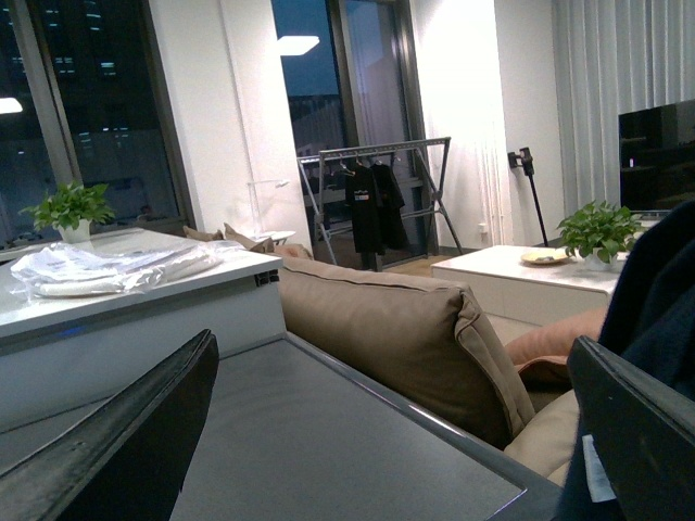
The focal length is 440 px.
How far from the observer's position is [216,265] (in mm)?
694

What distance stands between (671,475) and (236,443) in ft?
1.349

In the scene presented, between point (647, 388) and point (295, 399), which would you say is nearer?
point (647, 388)

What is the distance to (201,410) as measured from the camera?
0.091 meters

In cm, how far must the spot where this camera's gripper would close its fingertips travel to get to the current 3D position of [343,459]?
31.1

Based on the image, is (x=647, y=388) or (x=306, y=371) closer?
(x=647, y=388)

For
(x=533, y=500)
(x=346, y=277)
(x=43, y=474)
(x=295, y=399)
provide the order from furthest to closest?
(x=346, y=277) > (x=295, y=399) > (x=533, y=500) > (x=43, y=474)

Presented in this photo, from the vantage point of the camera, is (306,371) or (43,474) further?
(306,371)

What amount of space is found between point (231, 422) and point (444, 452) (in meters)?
0.230

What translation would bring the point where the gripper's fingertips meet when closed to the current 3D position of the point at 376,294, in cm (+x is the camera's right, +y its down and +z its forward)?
(4.0, 3.1, 65.1)

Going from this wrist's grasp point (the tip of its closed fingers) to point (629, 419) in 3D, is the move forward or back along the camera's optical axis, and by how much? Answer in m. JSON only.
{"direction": "back", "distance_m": 0.023}

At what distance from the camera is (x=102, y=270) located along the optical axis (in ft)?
2.073

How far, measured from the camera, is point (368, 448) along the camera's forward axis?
1.257 ft

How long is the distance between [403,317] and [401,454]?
312 mm

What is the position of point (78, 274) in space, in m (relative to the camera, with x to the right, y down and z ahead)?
(-0.393, 0.012, 0.629)

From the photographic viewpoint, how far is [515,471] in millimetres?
321

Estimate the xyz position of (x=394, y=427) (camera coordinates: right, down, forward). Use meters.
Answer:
(0.045, 0.152, 0.408)

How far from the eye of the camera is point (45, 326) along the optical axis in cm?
54.1

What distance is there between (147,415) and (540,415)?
0.663 m

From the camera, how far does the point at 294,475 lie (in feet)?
1.193

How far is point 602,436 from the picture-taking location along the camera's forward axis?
8.6 centimetres

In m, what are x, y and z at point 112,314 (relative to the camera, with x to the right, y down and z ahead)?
(-0.317, 0.065, 0.581)

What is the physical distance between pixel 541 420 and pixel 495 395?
0.067 meters

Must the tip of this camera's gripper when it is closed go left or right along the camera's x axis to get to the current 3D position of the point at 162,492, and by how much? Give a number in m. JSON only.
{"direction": "left", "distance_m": 0.044}

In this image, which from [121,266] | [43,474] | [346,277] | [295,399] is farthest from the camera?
[346,277]

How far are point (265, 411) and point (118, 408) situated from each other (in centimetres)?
43.0

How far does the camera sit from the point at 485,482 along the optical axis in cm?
31.7
